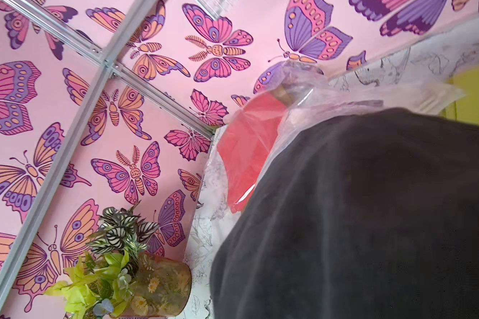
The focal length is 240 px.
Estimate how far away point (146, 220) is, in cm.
78.4
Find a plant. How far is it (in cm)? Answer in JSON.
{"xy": [98, 293], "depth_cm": 56.4}
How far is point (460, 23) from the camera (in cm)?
45.1
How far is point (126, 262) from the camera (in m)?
0.621
